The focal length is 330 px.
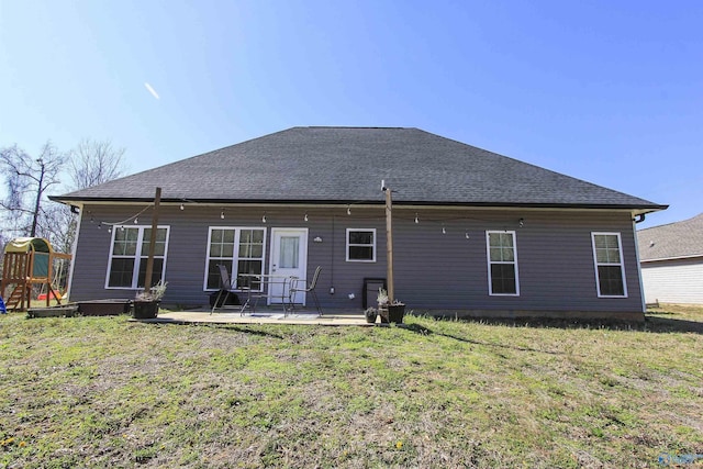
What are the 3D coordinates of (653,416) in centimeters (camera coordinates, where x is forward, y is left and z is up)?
(263, -242, -146)

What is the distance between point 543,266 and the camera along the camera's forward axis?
8.05 m

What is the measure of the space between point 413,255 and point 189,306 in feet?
17.9

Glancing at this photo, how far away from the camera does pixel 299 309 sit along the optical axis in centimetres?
758

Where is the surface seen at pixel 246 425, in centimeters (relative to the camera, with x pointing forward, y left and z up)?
(229, 73, -134)

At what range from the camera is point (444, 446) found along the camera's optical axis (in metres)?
2.09

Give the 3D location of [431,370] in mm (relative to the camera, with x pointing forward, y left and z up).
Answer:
(3355, -815, -1395)

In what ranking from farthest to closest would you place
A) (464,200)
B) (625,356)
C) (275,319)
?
(464,200) → (275,319) → (625,356)

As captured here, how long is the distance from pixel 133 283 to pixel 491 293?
881 cm

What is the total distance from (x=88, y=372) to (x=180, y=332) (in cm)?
155

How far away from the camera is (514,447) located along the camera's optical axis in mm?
2092

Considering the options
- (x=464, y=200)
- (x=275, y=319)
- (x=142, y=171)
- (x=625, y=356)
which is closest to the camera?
(x=625, y=356)

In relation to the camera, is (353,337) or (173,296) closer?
(353,337)

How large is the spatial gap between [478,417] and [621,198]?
27.4ft

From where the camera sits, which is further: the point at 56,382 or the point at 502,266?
the point at 502,266

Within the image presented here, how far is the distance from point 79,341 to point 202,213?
4.48 meters

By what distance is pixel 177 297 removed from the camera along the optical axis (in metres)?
8.04

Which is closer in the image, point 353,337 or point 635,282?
point 353,337

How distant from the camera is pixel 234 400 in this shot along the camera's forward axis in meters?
2.64

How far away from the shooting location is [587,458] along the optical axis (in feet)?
6.64

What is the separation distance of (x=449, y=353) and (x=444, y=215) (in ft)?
15.7

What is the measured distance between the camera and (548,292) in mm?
7941

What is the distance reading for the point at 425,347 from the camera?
4195 millimetres
